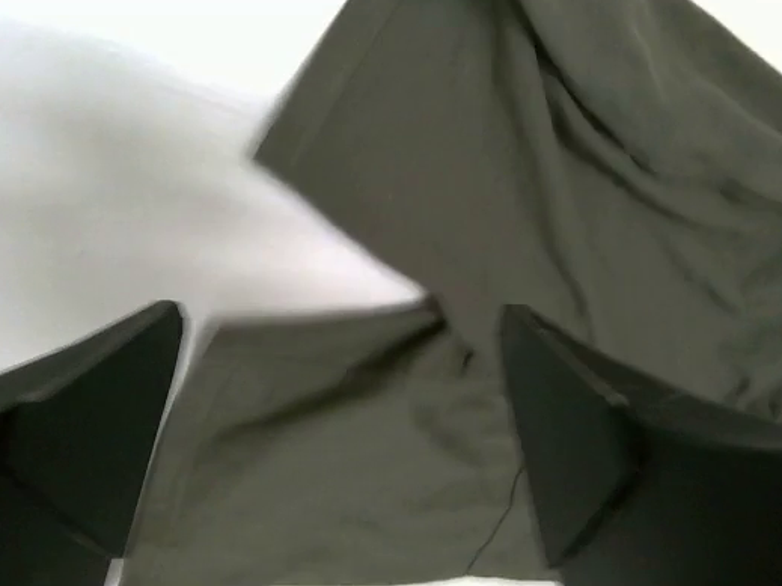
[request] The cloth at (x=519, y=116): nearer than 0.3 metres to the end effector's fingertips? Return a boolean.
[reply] True
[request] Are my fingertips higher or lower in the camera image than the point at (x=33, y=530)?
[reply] Higher
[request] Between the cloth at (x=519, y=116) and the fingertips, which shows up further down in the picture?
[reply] The fingertips
